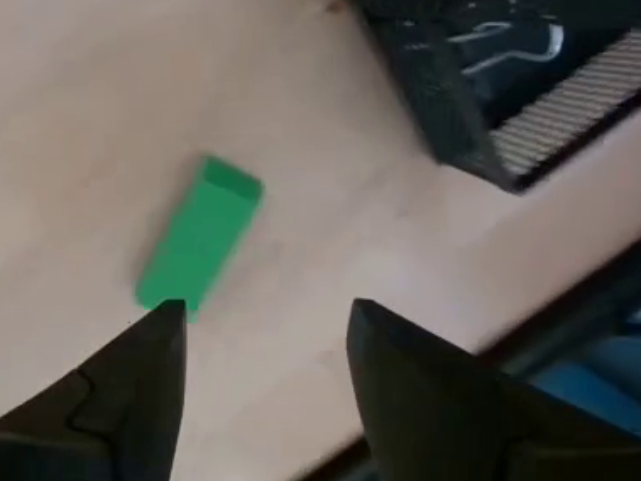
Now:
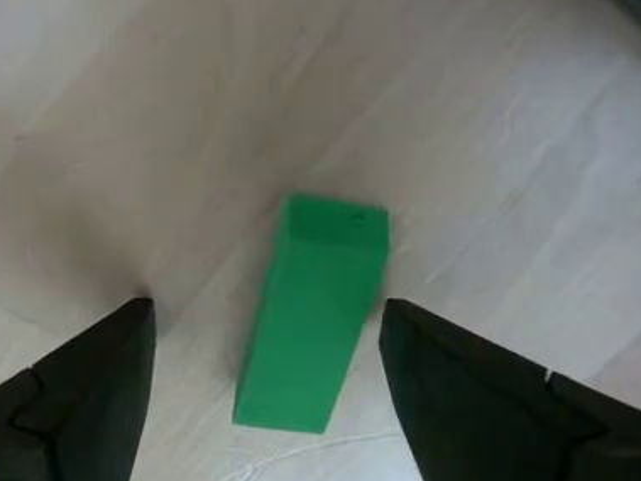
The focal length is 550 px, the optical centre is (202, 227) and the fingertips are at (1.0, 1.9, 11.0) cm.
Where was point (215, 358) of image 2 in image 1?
[123, 259]
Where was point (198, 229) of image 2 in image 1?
[137, 168]
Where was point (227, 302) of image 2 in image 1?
[142, 222]
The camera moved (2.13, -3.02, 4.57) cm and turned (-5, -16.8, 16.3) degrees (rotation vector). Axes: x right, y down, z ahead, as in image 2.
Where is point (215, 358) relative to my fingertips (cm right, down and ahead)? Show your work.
In image 1: (123, 259)
Lens distortion: small
Without the rotation = (123, 259) rotated by (5, 16.8, -16.3) degrees = (289, 209)
Shift in y = 209 - 358 = -149 px
Pixels from centre = 209 - 227 = -18 px
Depth = (focal length · move down - pixels from centre · move ahead) / shift = (550 · (-3.02) - (-18) · 4.57) / (-149) = (-1661 - (-82.26)) / (-149) = -1578.74 / (-149) = 10.6 cm
Right of the camera = (x - centre x) · depth / focal length = (215 - 202) · 10.6 / 550 = 0.3 cm
Down from the camera = (y - centre y) · depth / focal length = (358 - 227) · 10.6 / 550 = 2.5 cm
From the fingertips = (right, down, depth) - fingertips = (0.3, 2.5, 10.6) - (1.0, 1.9, 11.0) = (-0.7, 0.6, -0.4) cm
If I closed now, would that point be between the fingertips? yes
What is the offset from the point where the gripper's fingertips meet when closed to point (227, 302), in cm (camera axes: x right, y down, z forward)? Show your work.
In image 1: (142, 222)
Lens distortion: small
Without the rotation = (142, 222) rotated by (5, 16.8, -16.3) degrees = (297, 168)
Shift in y = 168 - 302 = -134 px
Pixels from centre = 168 - 227 = -59 px
Depth = (focal length · move down - pixels from centre · move ahead) / shift = (550 · (-3.02) - (-59) · 4.57) / (-134) = (-1661 - (-269.63)) / (-134) = -1391.37 / (-134) = 10.4 cm
Right of the camera = (x - centre x) · depth / focal length = (227 - 202) · 10.4 / 550 = 0.5 cm
Down from the camera = (y - centre y) · depth / focal length = (302 - 227) · 10.4 / 550 = 1.4 cm
From the fingertips = (right, down, depth) - fingertips = (0.5, 1.4, 10.4) - (1.0, 1.9, 11.0) = (-0.5, -0.5, -0.6) cm
If I closed now, would that point be between the fingertips? yes
